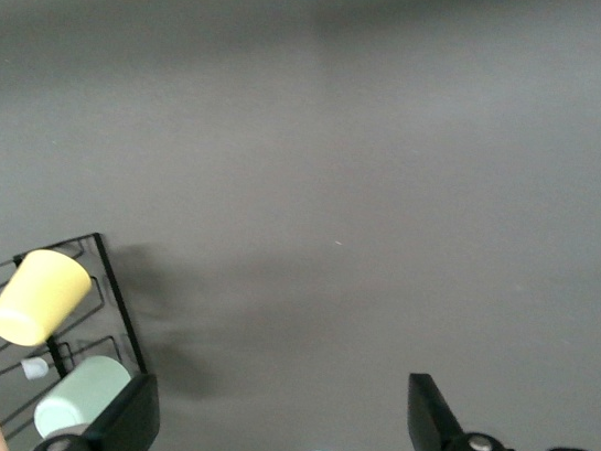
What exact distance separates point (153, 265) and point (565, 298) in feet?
1.671

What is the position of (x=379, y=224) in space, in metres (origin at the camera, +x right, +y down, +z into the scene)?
(0.094, -0.001, 0.506)

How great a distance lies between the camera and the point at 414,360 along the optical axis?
0.533 m

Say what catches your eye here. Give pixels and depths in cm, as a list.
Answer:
- yellow cup (41, 294): 44.7 cm

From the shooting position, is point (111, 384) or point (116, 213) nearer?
point (111, 384)

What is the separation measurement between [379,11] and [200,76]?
0.704ft

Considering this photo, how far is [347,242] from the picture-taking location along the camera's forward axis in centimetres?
51.7

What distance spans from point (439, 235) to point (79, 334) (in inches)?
20.15

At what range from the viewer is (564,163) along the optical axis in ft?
1.516

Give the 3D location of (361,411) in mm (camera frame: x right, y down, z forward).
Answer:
(81, 249, 559)

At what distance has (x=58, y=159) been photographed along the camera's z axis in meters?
0.555

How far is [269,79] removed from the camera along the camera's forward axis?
19.43 inches

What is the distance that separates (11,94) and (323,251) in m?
0.445

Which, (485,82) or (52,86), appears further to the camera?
(52,86)

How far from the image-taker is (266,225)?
529 mm

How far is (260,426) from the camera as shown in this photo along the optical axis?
587 millimetres

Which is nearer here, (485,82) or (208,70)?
(485,82)

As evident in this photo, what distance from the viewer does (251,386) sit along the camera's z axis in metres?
0.577
